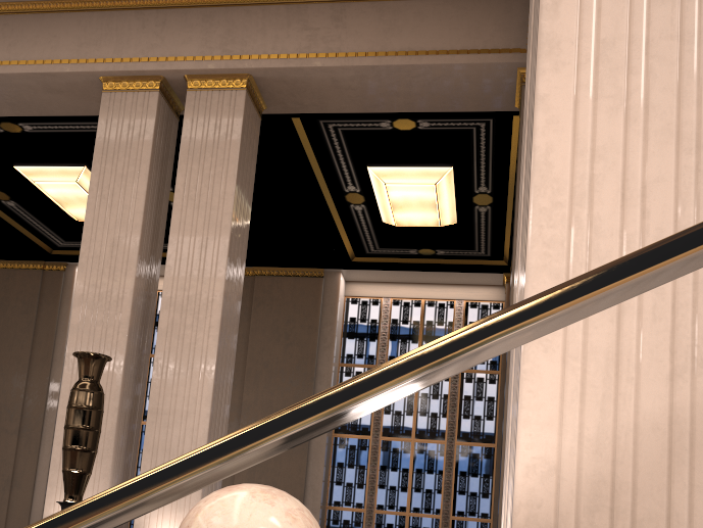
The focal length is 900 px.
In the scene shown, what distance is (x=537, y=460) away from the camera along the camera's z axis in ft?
7.90

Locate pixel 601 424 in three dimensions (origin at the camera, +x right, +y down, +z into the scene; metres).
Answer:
(0.67, 0.43, 2.42)

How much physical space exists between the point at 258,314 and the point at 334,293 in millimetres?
1450

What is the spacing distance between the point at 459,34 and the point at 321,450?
26.9 feet

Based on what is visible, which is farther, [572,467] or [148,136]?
[148,136]

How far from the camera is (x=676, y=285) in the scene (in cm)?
251

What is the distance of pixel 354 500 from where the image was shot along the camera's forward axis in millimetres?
15936

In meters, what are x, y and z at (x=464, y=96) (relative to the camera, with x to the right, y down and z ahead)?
(1.26, -1.84, 10.58)

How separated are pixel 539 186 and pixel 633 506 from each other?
3.06 ft

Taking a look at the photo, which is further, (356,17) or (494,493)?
(494,493)

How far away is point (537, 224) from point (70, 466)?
633 centimetres

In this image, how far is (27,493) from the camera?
16212 millimetres

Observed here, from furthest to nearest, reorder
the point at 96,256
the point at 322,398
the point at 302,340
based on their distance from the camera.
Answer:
the point at 302,340 > the point at 96,256 > the point at 322,398

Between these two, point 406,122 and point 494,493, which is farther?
point 494,493

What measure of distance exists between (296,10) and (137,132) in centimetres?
222

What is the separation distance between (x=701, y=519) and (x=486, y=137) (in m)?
9.79

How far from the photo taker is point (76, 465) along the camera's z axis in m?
7.84

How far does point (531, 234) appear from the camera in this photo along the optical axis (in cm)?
262

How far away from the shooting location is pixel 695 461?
2352 mm

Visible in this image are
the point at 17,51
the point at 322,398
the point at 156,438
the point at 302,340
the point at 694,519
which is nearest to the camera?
the point at 322,398

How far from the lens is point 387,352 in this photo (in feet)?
55.0

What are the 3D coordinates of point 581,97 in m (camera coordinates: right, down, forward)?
(0.66, -0.47, 2.73)

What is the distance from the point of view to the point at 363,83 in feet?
34.3
